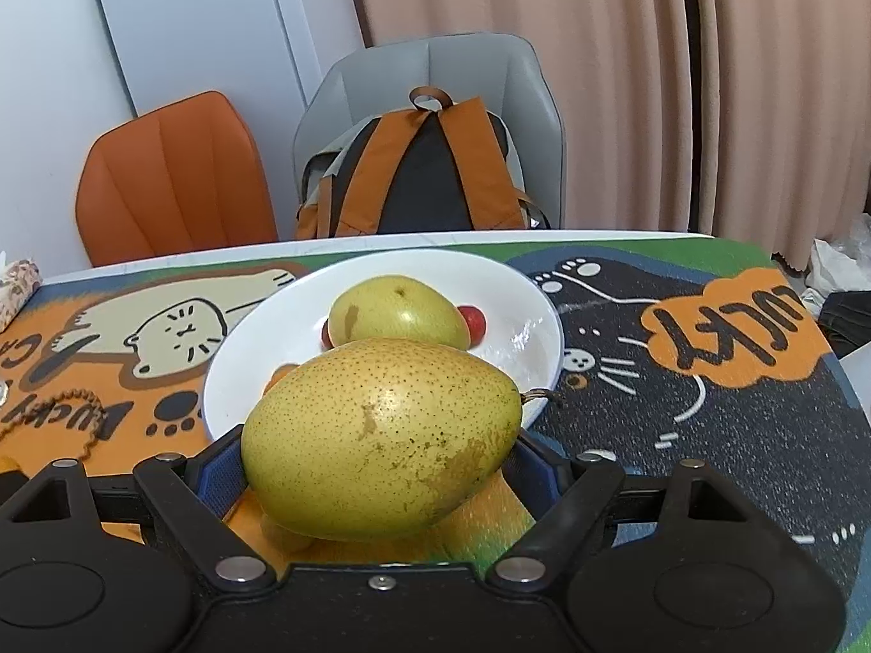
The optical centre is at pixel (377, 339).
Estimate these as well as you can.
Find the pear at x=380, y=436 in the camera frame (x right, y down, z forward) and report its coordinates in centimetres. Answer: (0.0, 2.7, 10.6)
